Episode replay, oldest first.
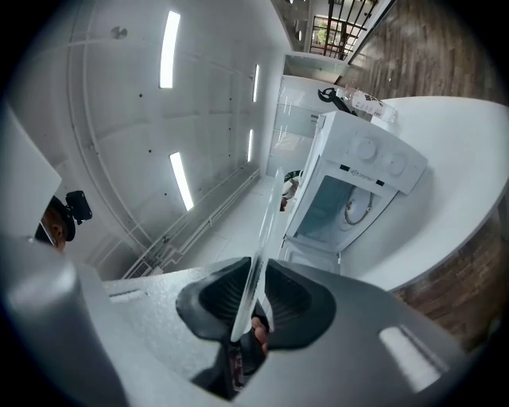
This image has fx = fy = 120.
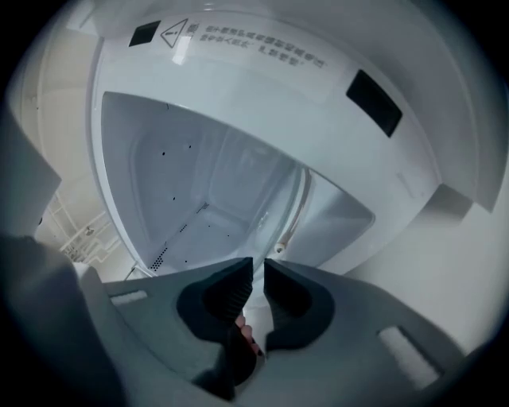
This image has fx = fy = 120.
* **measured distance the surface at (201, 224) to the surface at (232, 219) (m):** 0.1
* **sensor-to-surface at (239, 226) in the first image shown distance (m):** 3.2
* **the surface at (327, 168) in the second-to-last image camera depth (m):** 0.2
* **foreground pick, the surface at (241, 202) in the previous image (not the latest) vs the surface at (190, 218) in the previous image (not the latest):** surface at (190, 218) in the previous image (not the latest)
